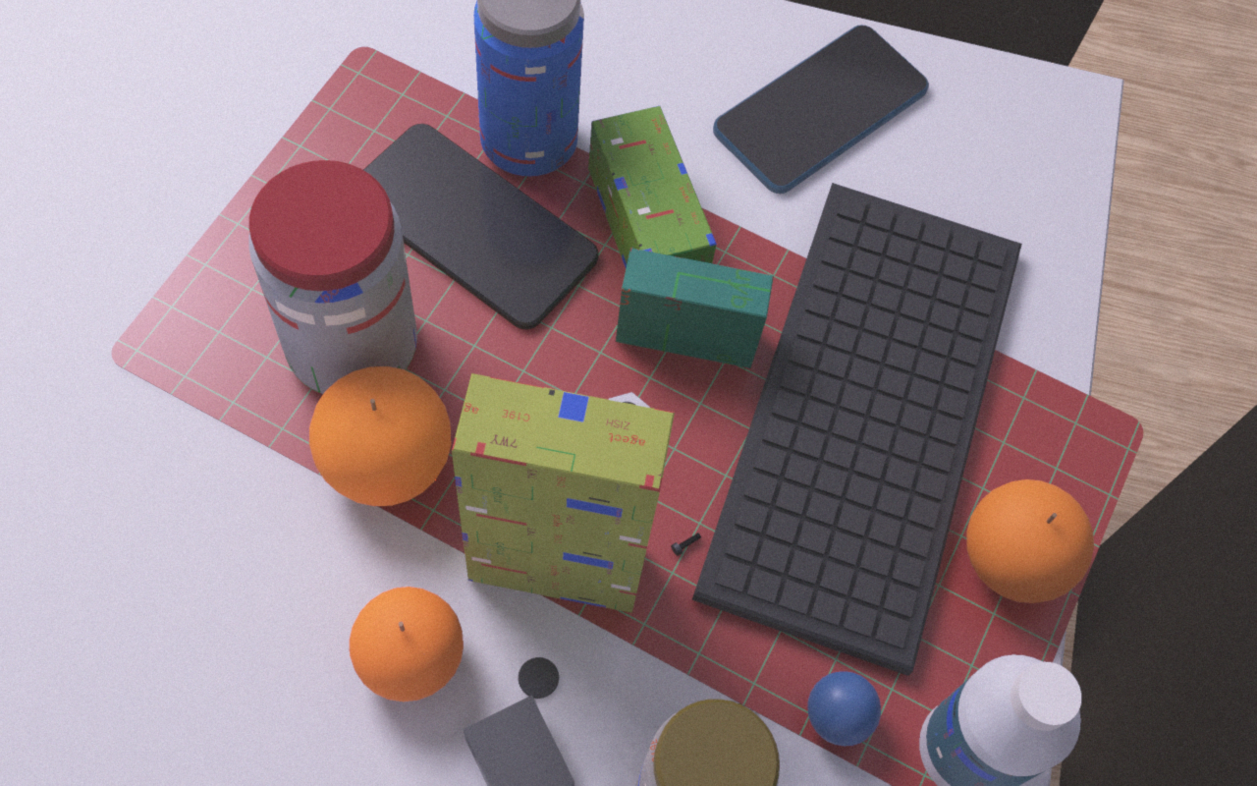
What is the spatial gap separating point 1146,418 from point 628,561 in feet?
4.42

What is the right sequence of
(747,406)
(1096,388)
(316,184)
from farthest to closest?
1. (1096,388)
2. (747,406)
3. (316,184)

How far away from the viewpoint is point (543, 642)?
788mm

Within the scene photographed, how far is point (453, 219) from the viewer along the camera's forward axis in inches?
35.19

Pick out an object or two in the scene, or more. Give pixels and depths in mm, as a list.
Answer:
- box (558, 489): 647 mm
- phone (820, 108): 952 mm

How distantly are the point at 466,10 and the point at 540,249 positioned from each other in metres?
0.21

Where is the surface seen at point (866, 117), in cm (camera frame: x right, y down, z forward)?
(16.3, -18.8, 95.2)

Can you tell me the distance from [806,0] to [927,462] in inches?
22.57

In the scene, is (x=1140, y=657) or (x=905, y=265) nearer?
(x=905, y=265)

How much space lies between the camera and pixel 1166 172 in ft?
6.72

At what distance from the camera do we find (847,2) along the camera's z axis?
123.8cm

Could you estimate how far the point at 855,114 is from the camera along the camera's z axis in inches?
37.49

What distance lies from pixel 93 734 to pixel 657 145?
18.63 inches

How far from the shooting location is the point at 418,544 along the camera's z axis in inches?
31.81

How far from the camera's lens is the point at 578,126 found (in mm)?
943

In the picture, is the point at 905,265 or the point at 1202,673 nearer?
the point at 905,265

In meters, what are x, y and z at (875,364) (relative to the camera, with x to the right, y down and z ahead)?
(0.152, -0.017, 0.858)

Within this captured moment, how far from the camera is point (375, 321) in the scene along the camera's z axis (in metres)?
0.77
